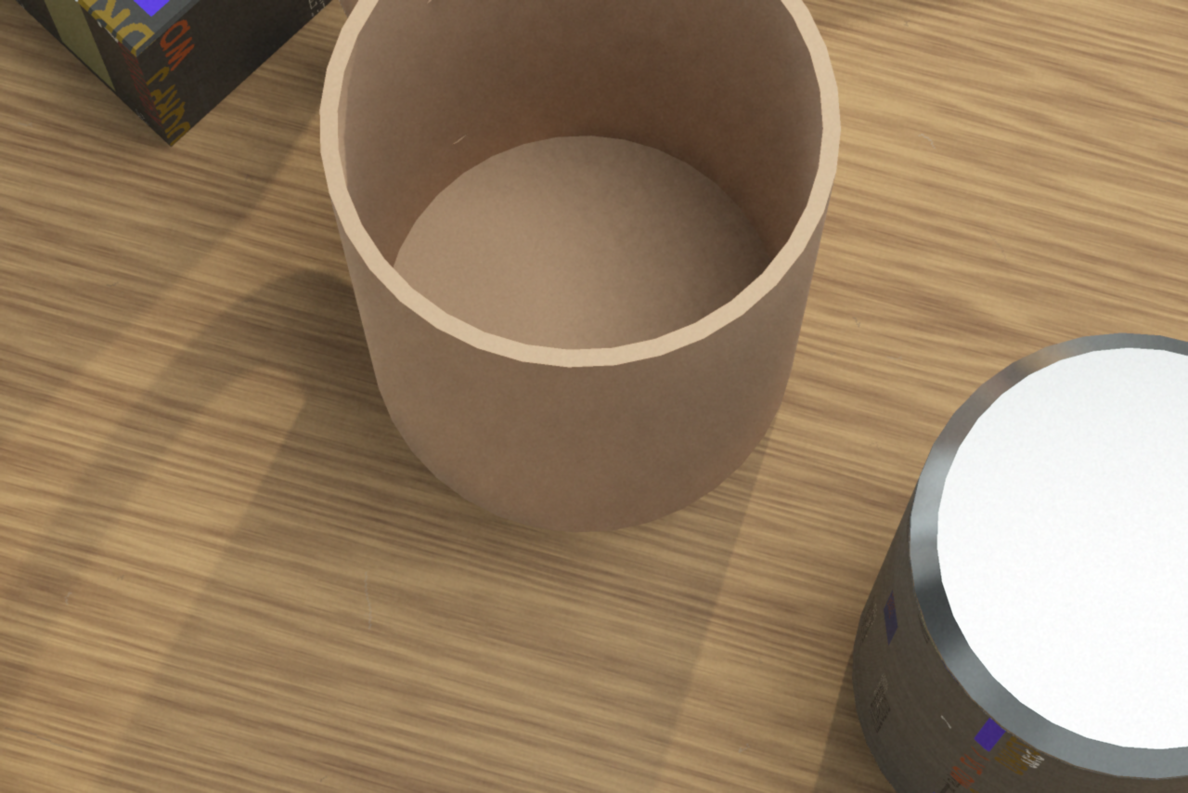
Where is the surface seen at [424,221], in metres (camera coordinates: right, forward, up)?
(-0.035, 0.559, 0.036)

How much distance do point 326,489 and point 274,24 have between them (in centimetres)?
9.9

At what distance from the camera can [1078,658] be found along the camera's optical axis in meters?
0.424

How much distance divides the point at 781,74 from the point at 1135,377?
0.090 m

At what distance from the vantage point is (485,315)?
553mm

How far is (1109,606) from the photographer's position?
42.6 centimetres

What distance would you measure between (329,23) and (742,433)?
5.29 inches

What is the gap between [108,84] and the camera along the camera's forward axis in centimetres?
56.9

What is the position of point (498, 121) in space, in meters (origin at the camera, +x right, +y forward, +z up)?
(-0.019, 0.548, 0.056)

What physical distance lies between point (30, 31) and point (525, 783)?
0.639 feet

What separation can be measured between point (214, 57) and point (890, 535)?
17.0cm

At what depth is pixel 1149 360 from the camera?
1.439 feet

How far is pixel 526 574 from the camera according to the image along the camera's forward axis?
541 millimetres

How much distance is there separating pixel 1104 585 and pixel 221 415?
0.202 m

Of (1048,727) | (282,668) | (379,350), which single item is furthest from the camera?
(282,668)

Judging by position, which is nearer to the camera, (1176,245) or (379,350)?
(379,350)

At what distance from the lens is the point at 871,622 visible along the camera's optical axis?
1.624ft

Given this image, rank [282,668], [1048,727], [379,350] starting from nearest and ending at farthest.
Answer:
1. [1048,727]
2. [379,350]
3. [282,668]

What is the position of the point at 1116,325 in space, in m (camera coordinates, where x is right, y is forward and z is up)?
(0.108, 0.557, 0.015)

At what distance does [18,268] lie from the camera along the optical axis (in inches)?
22.07

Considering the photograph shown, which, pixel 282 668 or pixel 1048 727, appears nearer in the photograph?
pixel 1048 727

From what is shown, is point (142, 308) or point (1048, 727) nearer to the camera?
point (1048, 727)

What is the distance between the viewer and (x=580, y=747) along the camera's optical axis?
530 millimetres
